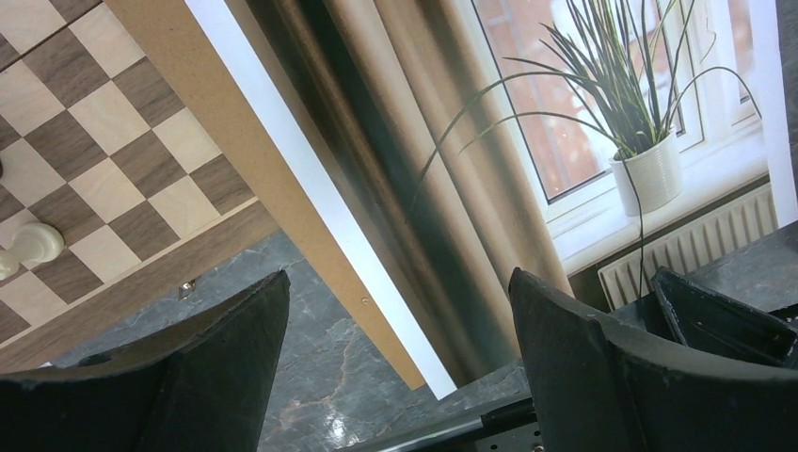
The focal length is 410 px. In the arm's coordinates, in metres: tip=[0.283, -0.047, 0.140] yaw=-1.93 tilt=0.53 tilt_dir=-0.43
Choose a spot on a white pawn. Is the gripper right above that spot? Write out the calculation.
White pawn: at (28, 248)
Where the gripper would land: (394, 196)
Error right in the image ≈ -0.211 m
Error up in the image ≈ -0.022 m
Image right, in the arm's axes = (cos(yaw), sin(yaw)) = (cos(-1.93), sin(-1.93)) = (-0.352, -0.936)
Image up, in the arm's axes = (-sin(yaw), cos(yaw)) = (0.936, -0.352)
Move = error right × image right + error up × image up = -0.211 × (-0.352, -0.936) + (-0.022) × (0.936, -0.352) = (0.054, 0.205) m
Target = tip + move = (0.283, -0.047) + (0.054, 0.205) = (0.337, 0.158) m
Distance to move = √(0.054² + 0.205²) = 0.212 m
Lined up (within 0.02 m)? 0.212 ≥ 0.02, so no
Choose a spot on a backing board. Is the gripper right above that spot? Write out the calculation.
Backing board: at (234, 121)
Where the gripper would land: (394, 196)
Error right in the image ≈ -0.087 m
Error up in the image ≈ 0.046 m
Image right, in the arm's axes = (cos(yaw), sin(yaw)) = (cos(-1.93), sin(-1.93)) = (-0.352, -0.936)
Image up, in the arm's axes = (-sin(yaw), cos(yaw)) = (0.936, -0.352)
Move = error right × image right + error up × image up = -0.087 × (-0.352, -0.936) + 0.046 × (0.936, -0.352) = (0.074, 0.065) m
Target = tip + move = (0.283, -0.047) + (0.074, 0.065) = (0.357, 0.018) m
Distance to move = √(0.074² + 0.065²) = 0.098 m
Lined up (within 0.02 m)? 0.098 ≥ 0.02, so no
